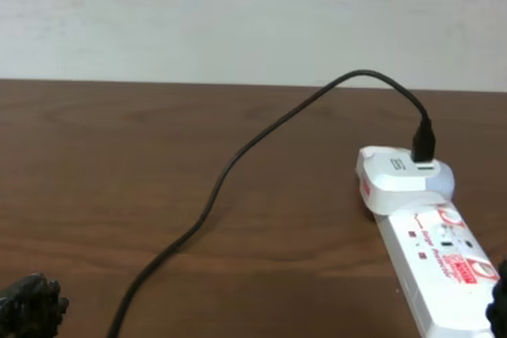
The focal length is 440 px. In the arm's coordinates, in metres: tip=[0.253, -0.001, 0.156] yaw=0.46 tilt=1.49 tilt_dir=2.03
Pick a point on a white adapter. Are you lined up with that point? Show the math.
White adapter: pixel (402, 179)
Going straight down, the gripper lands: below the image
Gap right in the image: about 0.110 m
Gap up in the image: about 0.220 m
Image right, in the arm's axes = (cos(yaw), sin(yaw)) = (cos(0.46), sin(0.46)) = (0.896, 0.444)
Image up, in the arm's axes = (-sin(yaw), cos(yaw)) = (-0.444, 0.896)
Move = gap right * image right + gap up * image up = 0.110 * (0.896, 0.444) + 0.220 * (-0.444, 0.896) = (0.001, 0.246) m
Target = tip + move = (0.253, -0.001) + (0.001, 0.246) = (0.254, 0.245) m
Distance to move = sqrt(0.001^2 + 0.246^2) = 0.246 m
Lined up (within 0.02 m)? 0.246 >= 0.02, so no
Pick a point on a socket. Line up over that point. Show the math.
Socket: pixel (444, 272)
Going straight down, the gripper lands: below the image
Gap right in the image: about 0.127 m
Gap up in the image: about 0.155 m
Image right, in the arm's axes = (cos(yaw), sin(yaw)) = (cos(0.46), sin(0.46)) = (0.896, 0.444)
Image up, in the arm's axes = (-sin(yaw), cos(yaw)) = (-0.444, 0.896)
Move = gap right * image right + gap up * image up = 0.127 * (0.896, 0.444) + 0.155 * (-0.444, 0.896) = (0.045, 0.195) m
Target = tip + move = (0.253, -0.001) + (0.045, 0.195) = (0.298, 0.194) m
Distance to move = sqrt(0.045^2 + 0.195^2) = 0.200 m
Lined up to begin with (within 0.02 m)? 0.200 >= 0.02, so no
